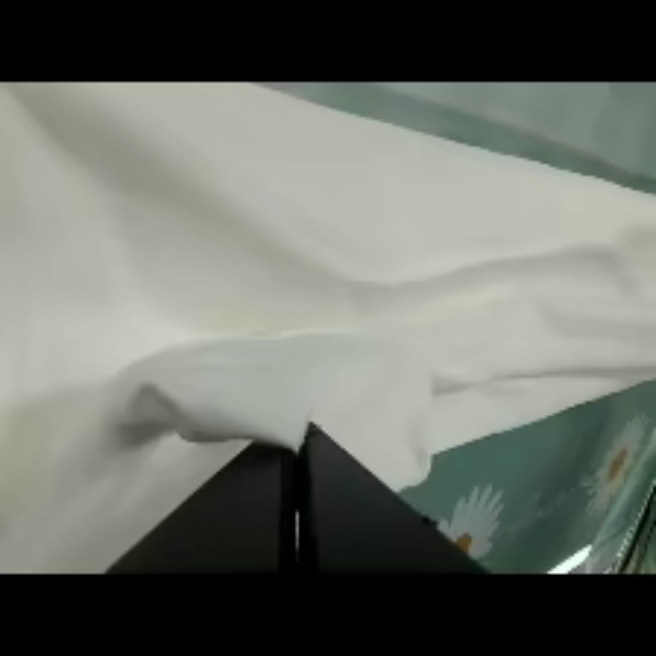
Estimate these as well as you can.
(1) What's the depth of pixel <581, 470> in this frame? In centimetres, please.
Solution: 64.9
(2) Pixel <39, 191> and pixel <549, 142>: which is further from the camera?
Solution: pixel <549, 142>
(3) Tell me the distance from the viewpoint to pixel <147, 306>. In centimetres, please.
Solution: 24.6
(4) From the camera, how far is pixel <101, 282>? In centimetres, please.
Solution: 23.1
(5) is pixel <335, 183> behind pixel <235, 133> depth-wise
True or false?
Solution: True.
